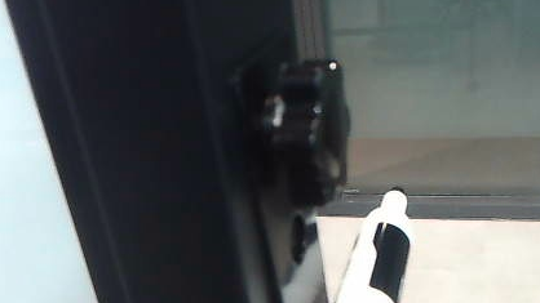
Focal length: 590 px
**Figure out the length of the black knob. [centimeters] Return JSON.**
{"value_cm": 2.3}

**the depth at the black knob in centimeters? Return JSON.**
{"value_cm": 8.5}

